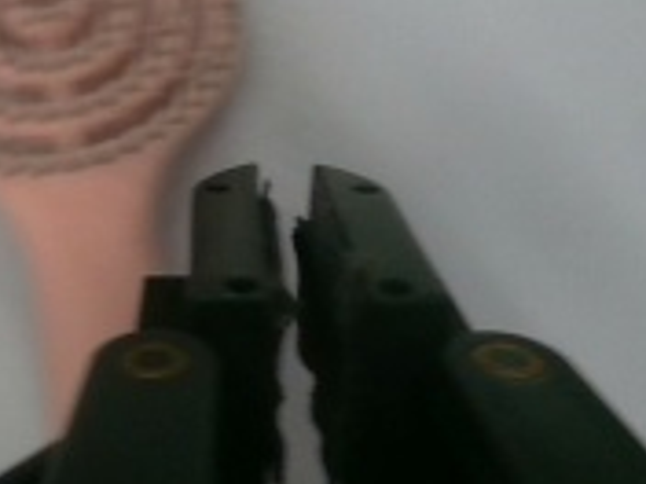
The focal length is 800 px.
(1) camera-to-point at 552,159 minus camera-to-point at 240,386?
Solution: 9.8 centimetres
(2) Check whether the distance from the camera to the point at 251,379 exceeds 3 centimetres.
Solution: yes
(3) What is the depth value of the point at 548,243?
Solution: 16.7 centimetres
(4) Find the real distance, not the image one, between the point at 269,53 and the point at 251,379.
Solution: 10.1 centimetres
